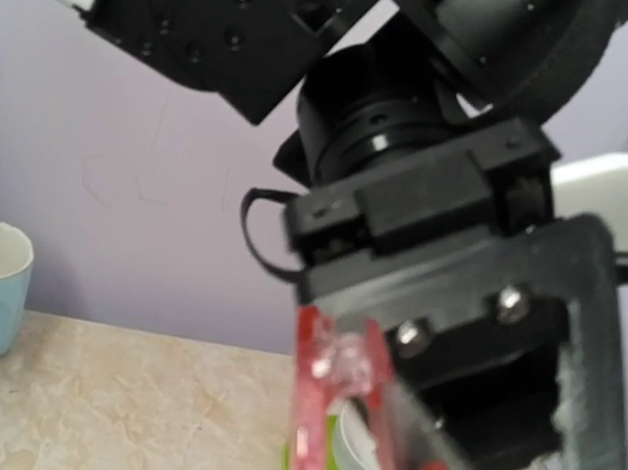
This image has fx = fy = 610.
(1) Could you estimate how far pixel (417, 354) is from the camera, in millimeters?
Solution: approx. 119 mm
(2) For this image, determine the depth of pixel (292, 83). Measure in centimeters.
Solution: approx. 18.8 cm
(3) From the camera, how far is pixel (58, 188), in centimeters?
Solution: approx. 57.5 cm
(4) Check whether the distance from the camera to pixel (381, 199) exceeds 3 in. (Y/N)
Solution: Y
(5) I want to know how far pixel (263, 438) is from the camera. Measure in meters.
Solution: approx. 0.570 m
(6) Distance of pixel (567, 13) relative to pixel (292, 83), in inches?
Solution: approx. 3.5 in
